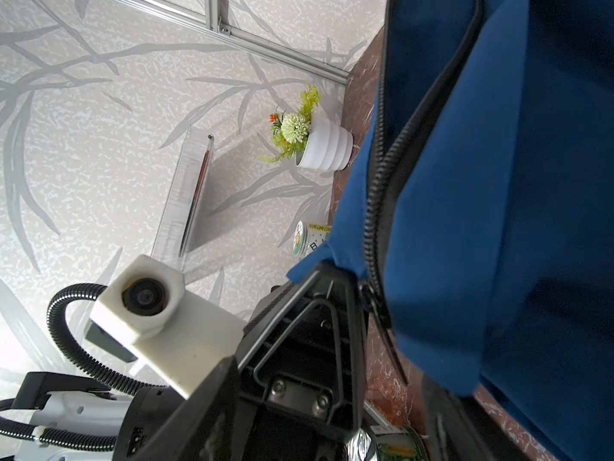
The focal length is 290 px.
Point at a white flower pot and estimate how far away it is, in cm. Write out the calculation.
Pixel: (326, 154)
Opposite edges: (319, 169), (336, 124)
Size in the image = sqrt((336 - 319)**2 + (169 - 124)**2) = 48 px
Real size ~ 10.7 cm
Depth = focal length * real size / size in the image = 290 * 10.7 / 48 = 64.6 cm
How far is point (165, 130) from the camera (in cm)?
73.5
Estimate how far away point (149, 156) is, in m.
0.714
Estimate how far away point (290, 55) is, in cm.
84.4
